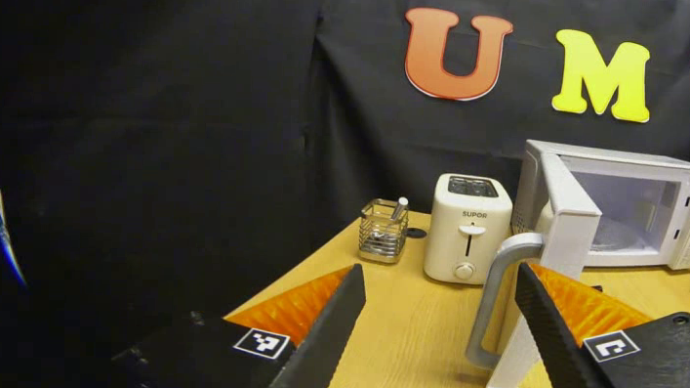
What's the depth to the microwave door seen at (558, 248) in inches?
6.2

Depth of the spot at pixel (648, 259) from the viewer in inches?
14.9

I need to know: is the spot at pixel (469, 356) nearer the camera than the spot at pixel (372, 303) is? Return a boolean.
true

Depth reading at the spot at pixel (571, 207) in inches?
6.0

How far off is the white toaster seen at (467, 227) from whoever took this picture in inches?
16.6

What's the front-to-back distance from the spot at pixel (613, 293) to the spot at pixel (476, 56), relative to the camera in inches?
15.4

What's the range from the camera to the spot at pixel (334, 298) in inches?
4.8

